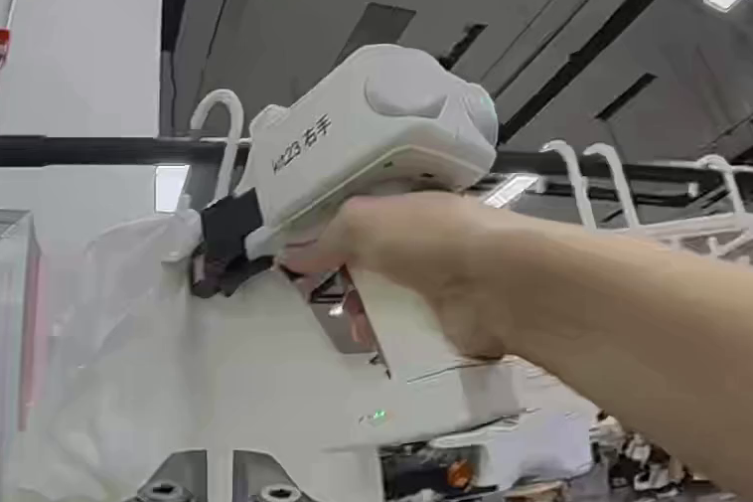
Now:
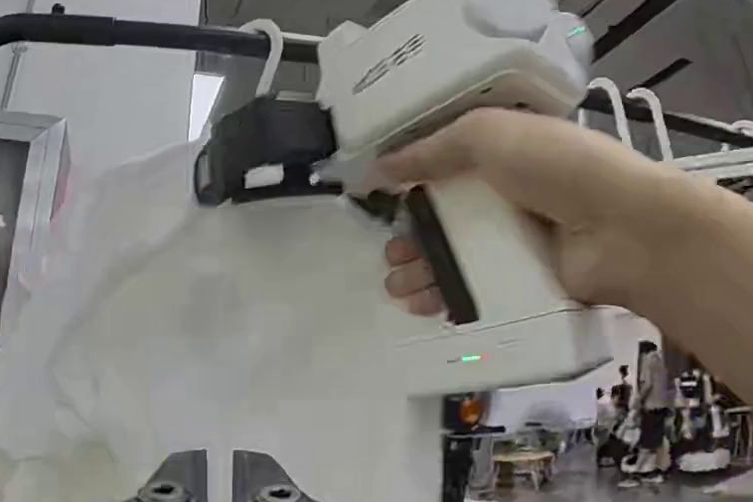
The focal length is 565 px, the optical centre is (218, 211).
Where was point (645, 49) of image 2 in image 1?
[609, 70]
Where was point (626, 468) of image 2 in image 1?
[639, 486]
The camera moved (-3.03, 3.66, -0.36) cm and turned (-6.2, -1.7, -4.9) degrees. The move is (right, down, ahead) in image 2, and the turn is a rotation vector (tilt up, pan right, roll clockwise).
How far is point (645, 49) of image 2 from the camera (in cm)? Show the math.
In image 1: (609, 70)
Lens distortion: too large to triangulate
Depth by eye ≈ 442.0 cm
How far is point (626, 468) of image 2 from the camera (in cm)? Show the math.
In image 1: (639, 486)
Lens distortion: too large to triangulate
Depth by eye ≈ 483.0 cm
